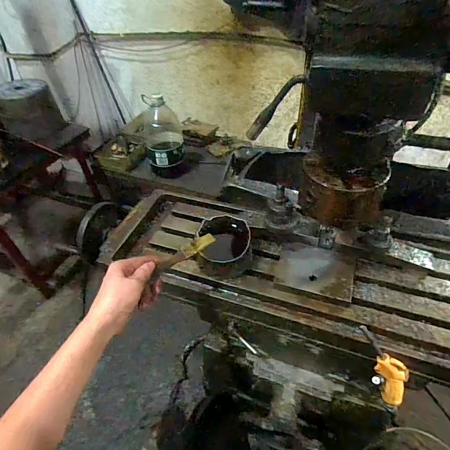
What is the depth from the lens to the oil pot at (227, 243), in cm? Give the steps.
Edges: (224, 214), (224, 278)
True size across the view: about 12.1 cm
Apparent size = 278 - 214 = 64 px
Focal length: about 320 px
Depth = focal length * true size / apparent size = 320 * 12.1 / 64 = 60.5 cm
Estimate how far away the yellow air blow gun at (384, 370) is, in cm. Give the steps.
Edges: (364, 325), (391, 410)
True size across the view: about 13.9 cm
Apparent size = sqrt((391 - 364)^2 + (410 - 325)^2) = 89 px
Depth = focal length * true size / apparent size = 320 * 13.9 / 89 = 50.0 cm
